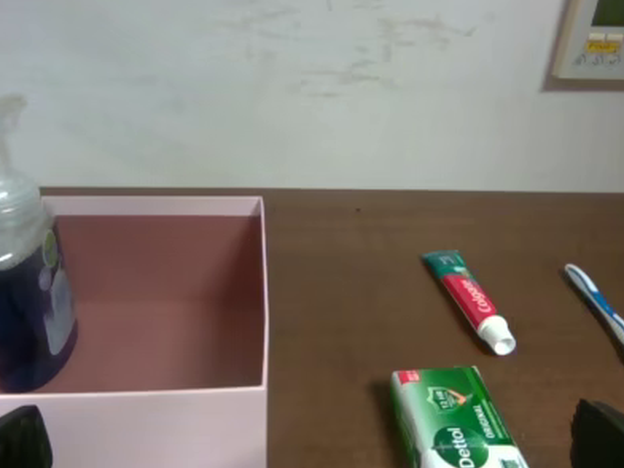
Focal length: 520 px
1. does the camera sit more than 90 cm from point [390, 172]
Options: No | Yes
No
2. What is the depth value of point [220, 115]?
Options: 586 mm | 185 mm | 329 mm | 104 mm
586 mm
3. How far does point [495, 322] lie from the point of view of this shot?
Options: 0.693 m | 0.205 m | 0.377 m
0.377 m
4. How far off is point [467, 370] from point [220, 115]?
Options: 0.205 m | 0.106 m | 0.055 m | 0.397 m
0.397 m
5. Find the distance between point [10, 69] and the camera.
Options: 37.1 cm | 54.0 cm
54.0 cm
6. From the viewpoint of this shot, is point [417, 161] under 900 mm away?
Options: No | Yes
Yes
